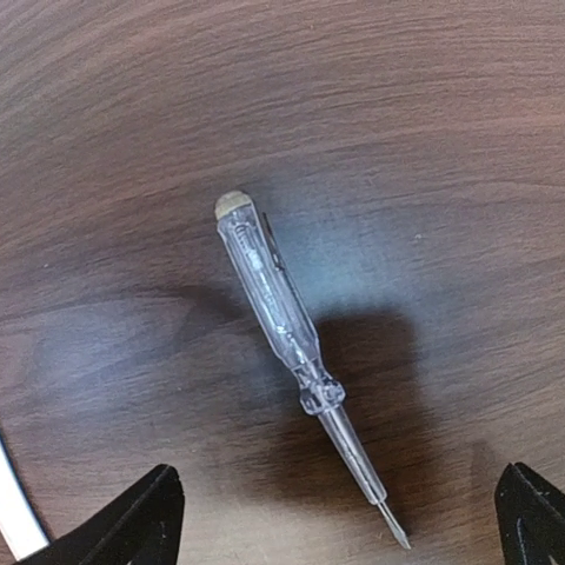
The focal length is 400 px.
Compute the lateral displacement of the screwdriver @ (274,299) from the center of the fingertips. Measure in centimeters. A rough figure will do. 2 centimetres left.
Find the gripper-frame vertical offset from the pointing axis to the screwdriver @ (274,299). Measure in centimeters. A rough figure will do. 3 centimetres up.
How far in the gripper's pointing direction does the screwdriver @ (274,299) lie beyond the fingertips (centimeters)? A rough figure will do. 5 centimetres.
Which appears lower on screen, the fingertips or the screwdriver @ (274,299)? The fingertips.
